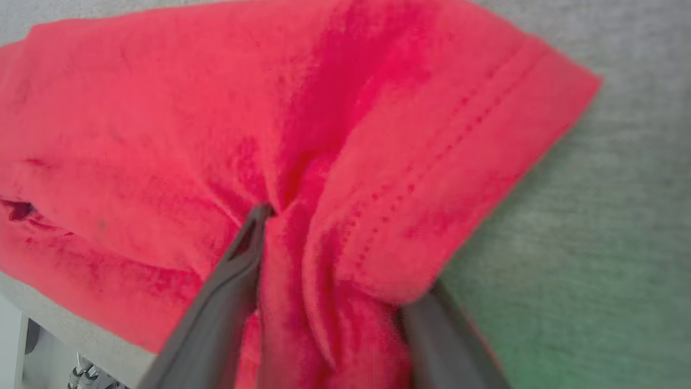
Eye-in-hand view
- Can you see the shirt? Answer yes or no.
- yes
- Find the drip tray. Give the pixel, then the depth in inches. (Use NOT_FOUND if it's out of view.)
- NOT_FOUND
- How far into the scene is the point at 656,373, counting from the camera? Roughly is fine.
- 3 inches
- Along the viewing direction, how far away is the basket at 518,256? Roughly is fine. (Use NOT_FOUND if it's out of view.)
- NOT_FOUND
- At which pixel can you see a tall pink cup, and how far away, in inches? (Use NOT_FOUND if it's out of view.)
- NOT_FOUND
